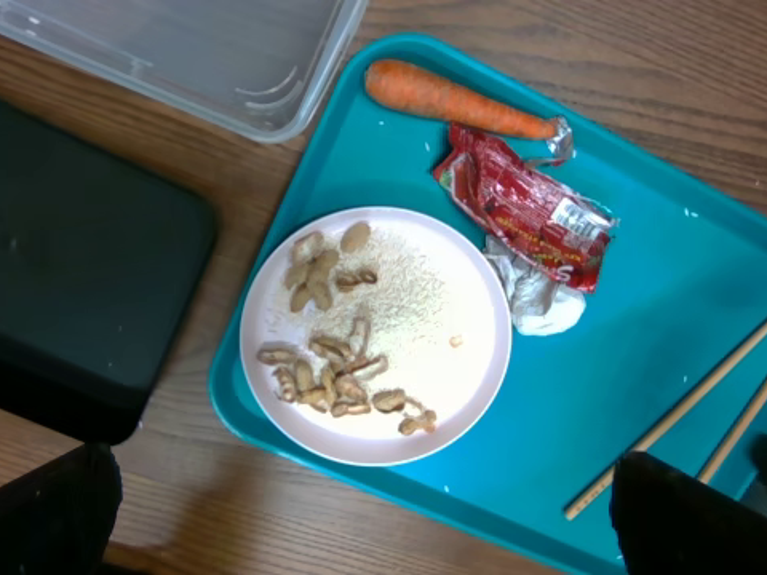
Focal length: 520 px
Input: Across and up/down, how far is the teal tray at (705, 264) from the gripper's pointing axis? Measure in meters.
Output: The sideways and vertical offset from the gripper's axis to the teal tray at (705, 264) is 0.247 m to the right and 0.077 m down.
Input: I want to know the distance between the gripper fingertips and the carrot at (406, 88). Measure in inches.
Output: Measured at the fingertips, my distance to the carrot at (406, 88) is 10.7 in.
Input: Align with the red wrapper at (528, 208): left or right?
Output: In the photo, the red wrapper at (528, 208) is found to the right of the gripper.
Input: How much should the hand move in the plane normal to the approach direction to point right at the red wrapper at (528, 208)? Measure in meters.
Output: To center the red wrapper at (528, 208) on the tool axis, the gripper moves 0.107 m to the right and 0.032 m down.
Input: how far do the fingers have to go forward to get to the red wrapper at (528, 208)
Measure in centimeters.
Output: In the gripper's forward direction, the gap from the tips to the red wrapper at (528, 208) measures 26.4 cm.
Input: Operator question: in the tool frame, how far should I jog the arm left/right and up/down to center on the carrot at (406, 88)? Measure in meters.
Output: The alignment correction needed for the carrot at (406, 88) in the gripper frame is 0.024 m to the right and 0.043 m up.
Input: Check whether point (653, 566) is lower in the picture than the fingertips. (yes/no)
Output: Yes.
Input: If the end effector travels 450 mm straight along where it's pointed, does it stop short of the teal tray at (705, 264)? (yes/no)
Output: No.
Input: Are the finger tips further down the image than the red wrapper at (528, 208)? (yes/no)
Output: Yes.
